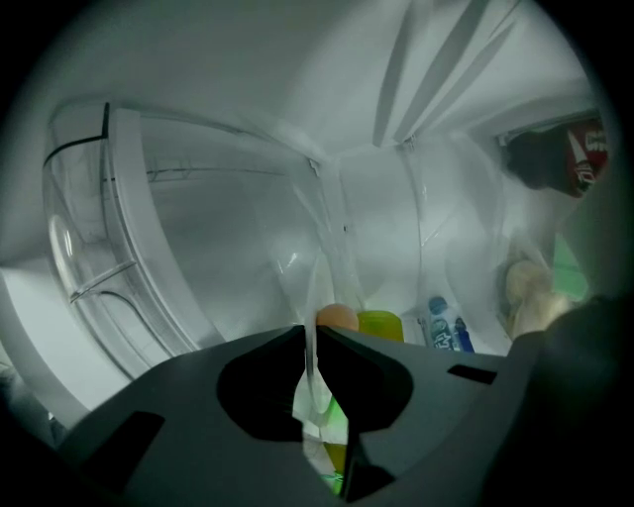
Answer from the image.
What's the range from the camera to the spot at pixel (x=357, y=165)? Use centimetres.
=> 23.8 centimetres from the camera.
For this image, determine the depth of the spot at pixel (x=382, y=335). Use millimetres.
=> It's roughly 226 millimetres from the lens.
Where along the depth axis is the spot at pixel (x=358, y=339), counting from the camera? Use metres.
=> It's 0.077 metres away.
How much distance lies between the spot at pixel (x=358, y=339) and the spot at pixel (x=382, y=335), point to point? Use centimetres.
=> Roughly 19.7 centimetres in a straight line.
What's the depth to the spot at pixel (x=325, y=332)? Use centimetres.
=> Looks like 9.1 centimetres.
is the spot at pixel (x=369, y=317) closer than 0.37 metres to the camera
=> Yes.
